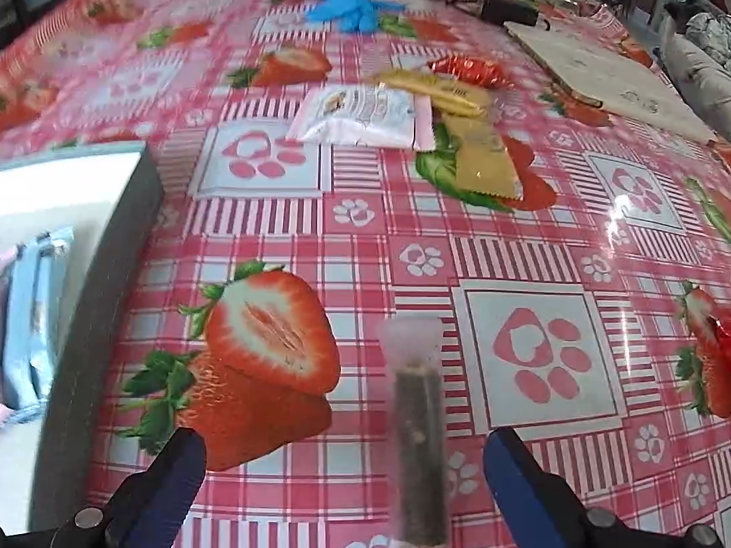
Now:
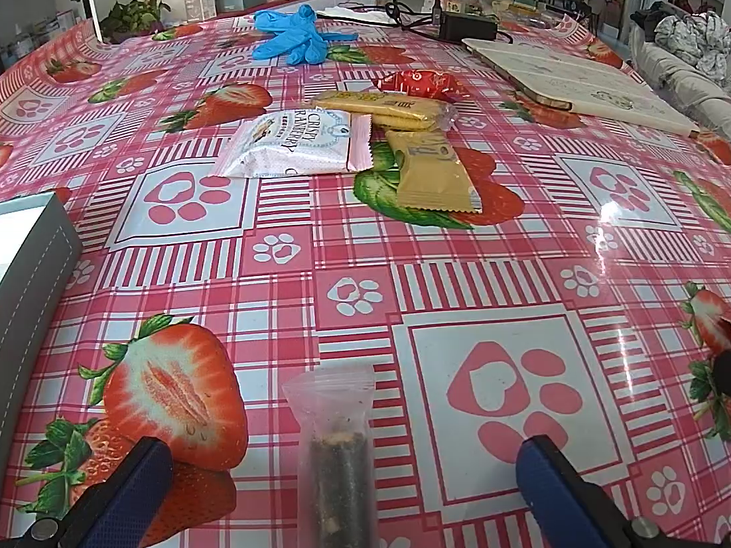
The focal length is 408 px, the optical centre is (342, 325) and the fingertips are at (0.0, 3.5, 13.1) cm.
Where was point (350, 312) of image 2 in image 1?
[418, 273]
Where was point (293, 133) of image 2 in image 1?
[365, 109]
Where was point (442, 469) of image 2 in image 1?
[488, 403]
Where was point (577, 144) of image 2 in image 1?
[604, 144]
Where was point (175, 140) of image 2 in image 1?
[242, 98]
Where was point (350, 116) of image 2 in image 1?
[413, 97]
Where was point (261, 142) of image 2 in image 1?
[336, 114]
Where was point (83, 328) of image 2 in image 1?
[176, 269]
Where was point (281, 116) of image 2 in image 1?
[352, 91]
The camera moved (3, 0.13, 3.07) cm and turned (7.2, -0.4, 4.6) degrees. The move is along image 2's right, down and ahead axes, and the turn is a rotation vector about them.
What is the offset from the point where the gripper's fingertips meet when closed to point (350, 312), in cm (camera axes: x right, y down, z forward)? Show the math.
Match in image 1: (418, 273)
Lens distortion: small
With the camera's turn undone = (418, 273) rotated by (-7.2, 0.4, -4.6) degrees = (418, 318)
Parallax in x = 418 - 350 = 68 px
Pixels from centre = 418 - 342 = 76 px
Depth = (focal length * move right - pixels from centre * move ahead) / parallax = (408 * 3 - 76 * 3.07) / 68 = (1224 - 233.32) / 68 = 990.68 / 68 = 14.6 cm
Right of the camera = (x - centre x) * depth / focal length = (350 - 342) * 14.6 / 408 = 0.3 cm
Down from the camera = (y - centre y) * depth / focal length = (312 - 325) * 14.6 / 408 = -0.5 cm
Offset = (right, down, depth) - fingertips = (0.3, -0.5, 14.6) - (0.0, 3.5, 13.1) = (0.3, -4.0, 1.5) cm
Between the fingers? no
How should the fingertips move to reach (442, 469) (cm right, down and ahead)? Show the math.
Match in image 1: (488, 403)
Lens distortion: small
With the camera's turn undone = (488, 403) rotated by (-7.2, 0.4, -4.6) degrees = (504, 445)
Parallax in x = 504 - 442 = 62 px
Pixels from centre = 504 - 342 = 162 px
Depth = (focal length * move right - pixels from centre * move ahead) / parallax = (408 * 3 - 162 * 3.07) / 62 = (1224 - 497.34) / 62 = 726.66 / 62 = 11.7 cm
Right of the camera ≈ 3.1 cm
Down from the camera ≈ 4.4 cm
Offset = (right, down, depth) - fingertips = (3.1, 4.4, 11.7) - (0.0, 3.5, 13.1) = (3.1, 0.9, -1.4) cm
Between the fingers? maybe
